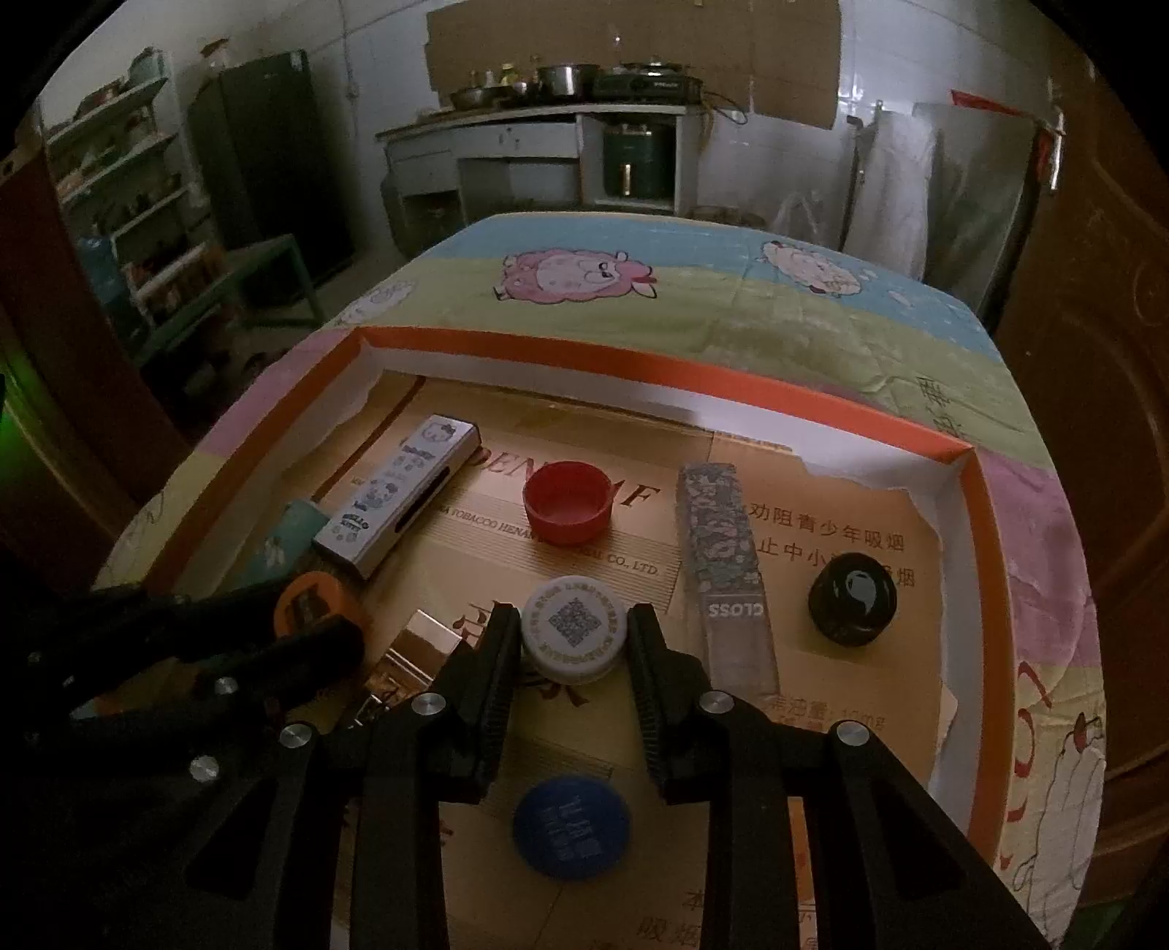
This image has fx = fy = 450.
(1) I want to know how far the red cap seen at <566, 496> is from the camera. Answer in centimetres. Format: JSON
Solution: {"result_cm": 15.5}
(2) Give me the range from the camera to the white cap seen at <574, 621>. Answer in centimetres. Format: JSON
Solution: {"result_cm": 11.8}
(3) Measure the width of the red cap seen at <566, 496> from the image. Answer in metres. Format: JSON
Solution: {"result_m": 0.029}
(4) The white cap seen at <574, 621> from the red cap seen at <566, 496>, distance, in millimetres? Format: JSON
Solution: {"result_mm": 50}
